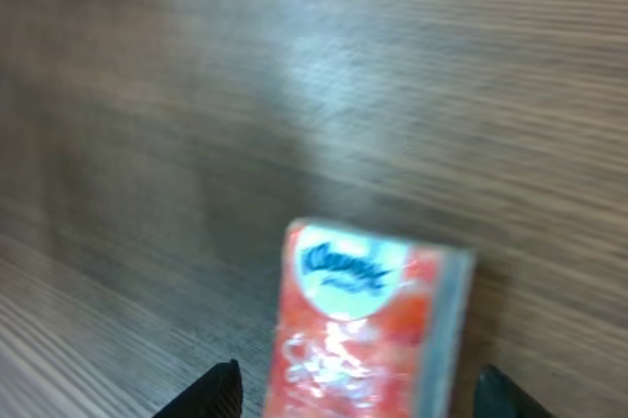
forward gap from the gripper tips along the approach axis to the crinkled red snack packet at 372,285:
0.04 metres.
